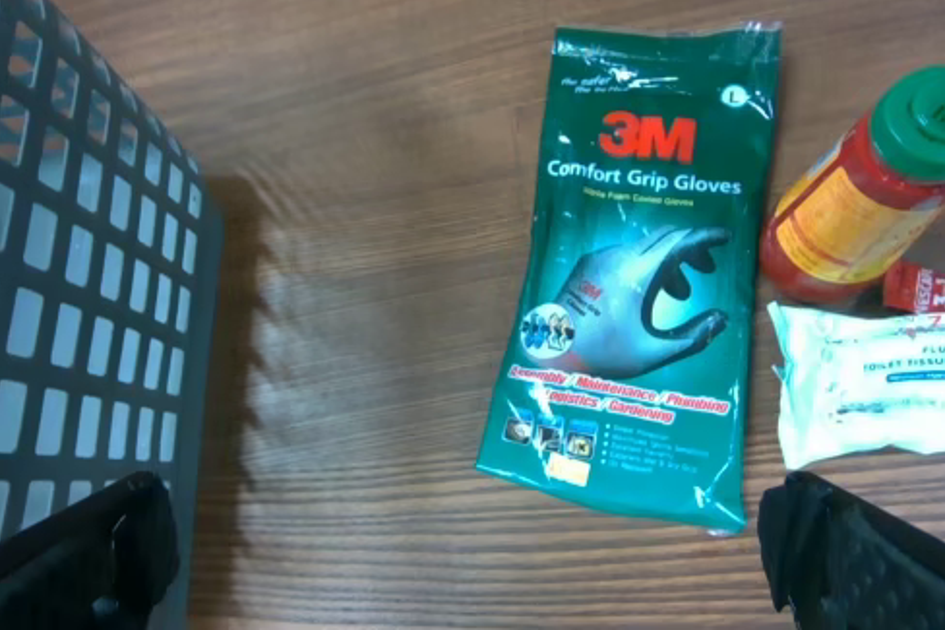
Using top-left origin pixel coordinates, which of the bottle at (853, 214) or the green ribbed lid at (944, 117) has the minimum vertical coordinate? The green ribbed lid.
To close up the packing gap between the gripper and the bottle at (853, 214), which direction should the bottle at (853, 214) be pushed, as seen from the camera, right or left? Left.
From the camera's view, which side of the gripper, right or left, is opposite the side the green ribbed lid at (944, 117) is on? Left.
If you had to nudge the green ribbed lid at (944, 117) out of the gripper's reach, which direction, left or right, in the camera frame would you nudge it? Right.
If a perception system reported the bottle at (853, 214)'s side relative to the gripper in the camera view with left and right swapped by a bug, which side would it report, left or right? Left.
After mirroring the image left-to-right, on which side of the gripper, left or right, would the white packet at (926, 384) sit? Left.
